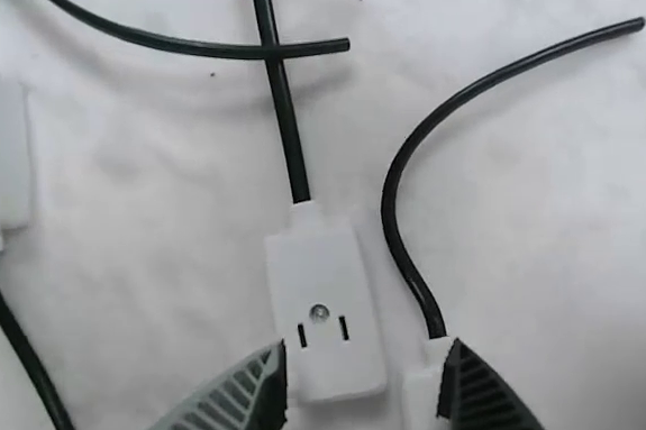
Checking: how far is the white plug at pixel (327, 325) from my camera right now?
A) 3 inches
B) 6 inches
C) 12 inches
B
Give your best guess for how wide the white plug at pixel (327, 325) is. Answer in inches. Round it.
1 inch
